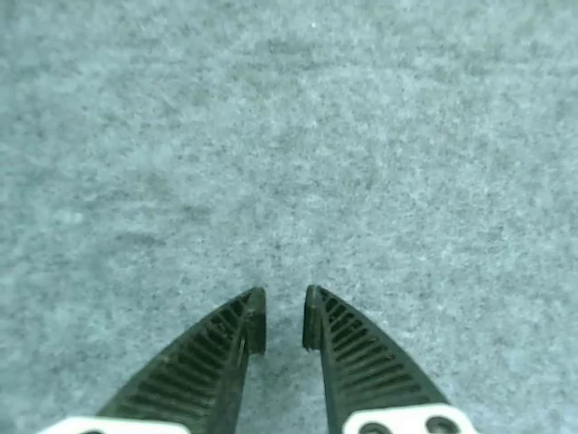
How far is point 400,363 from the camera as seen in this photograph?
9.1 cm

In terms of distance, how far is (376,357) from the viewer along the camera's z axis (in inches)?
3.67

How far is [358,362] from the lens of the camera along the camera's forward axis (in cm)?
9.3

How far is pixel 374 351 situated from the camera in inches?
3.74

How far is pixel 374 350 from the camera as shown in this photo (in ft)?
0.313

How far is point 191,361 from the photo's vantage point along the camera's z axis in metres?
0.093

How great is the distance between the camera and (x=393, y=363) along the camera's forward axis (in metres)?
0.091

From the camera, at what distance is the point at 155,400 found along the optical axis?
83 mm

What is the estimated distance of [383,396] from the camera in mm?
82
